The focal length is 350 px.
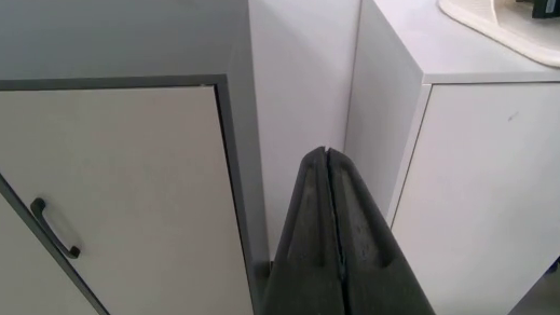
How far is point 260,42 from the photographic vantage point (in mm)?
593

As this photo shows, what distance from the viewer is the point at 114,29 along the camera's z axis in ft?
1.34

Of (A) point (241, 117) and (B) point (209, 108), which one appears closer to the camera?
(B) point (209, 108)

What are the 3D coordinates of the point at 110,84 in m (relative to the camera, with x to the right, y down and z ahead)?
(-0.152, -0.065, 0.329)

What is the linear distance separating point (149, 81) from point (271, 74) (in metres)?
0.33

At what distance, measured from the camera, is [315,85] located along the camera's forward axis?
25.16 inches

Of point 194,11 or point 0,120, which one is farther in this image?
point 194,11

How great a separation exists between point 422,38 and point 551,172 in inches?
8.34

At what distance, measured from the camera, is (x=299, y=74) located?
628mm

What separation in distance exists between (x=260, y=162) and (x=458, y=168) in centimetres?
43.0

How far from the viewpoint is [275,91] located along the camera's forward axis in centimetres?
64.9

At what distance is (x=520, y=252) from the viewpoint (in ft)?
1.55

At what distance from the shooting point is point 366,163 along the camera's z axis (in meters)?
0.53

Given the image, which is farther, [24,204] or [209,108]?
[24,204]

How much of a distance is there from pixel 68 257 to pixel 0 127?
0.694 ft

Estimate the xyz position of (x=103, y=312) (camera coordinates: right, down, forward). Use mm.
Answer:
(-292, 257, 582)

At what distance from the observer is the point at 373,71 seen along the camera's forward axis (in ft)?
1.58

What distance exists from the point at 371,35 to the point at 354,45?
9.9cm

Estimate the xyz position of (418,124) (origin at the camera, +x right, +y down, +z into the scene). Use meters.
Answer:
(0.141, -0.033, 0.352)

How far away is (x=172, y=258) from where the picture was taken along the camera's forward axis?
49.3cm

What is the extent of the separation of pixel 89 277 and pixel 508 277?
2.072 feet
